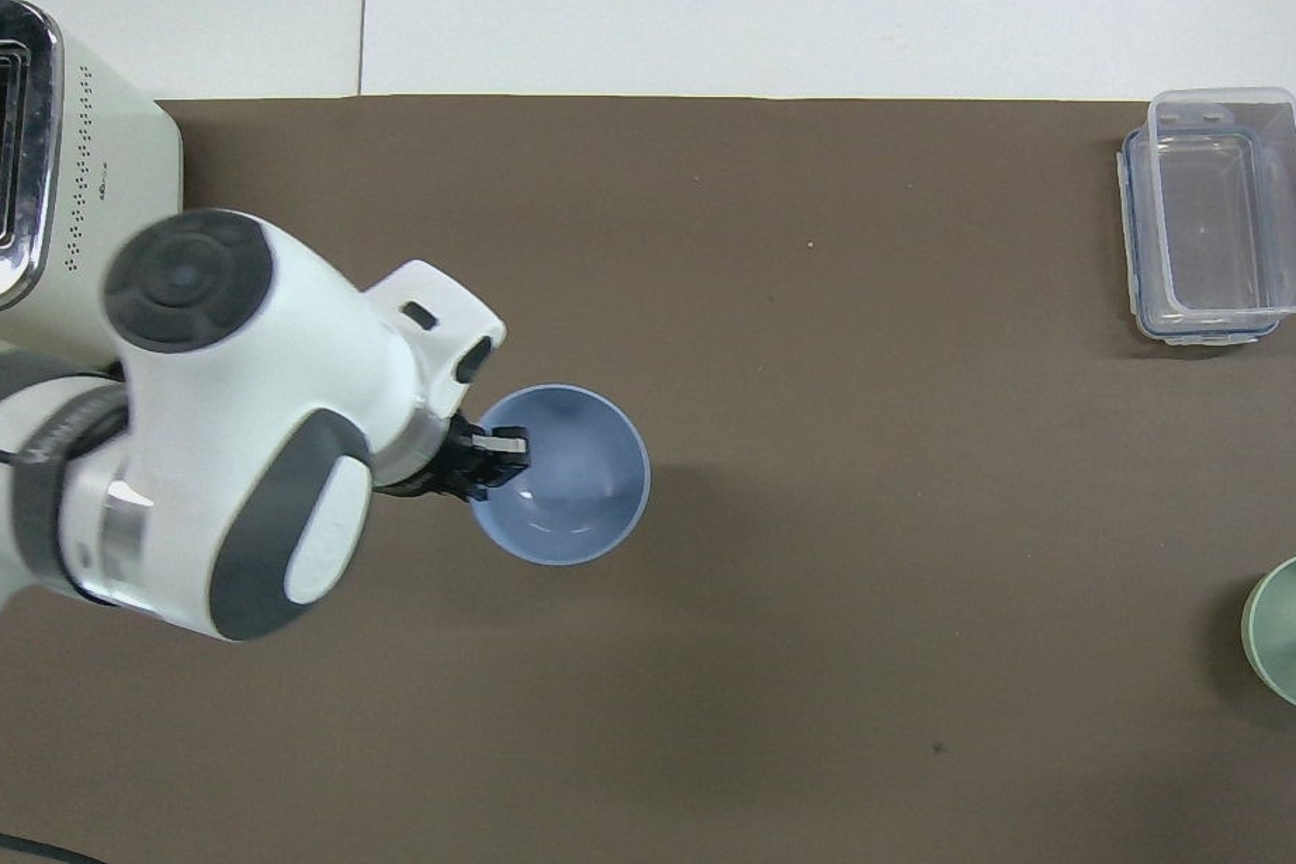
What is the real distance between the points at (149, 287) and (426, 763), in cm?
55.6
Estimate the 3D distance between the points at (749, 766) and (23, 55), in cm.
79.3
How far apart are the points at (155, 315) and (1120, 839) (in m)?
0.791
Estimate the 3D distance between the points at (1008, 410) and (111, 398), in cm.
68.0
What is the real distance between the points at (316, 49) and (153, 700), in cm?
61.6
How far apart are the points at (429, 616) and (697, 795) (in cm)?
28.4
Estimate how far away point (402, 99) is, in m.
0.898
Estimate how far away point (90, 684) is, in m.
0.841
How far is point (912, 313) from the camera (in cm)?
87.8
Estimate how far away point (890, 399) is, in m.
0.873
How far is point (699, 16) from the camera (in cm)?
91.5
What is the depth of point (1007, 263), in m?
0.885
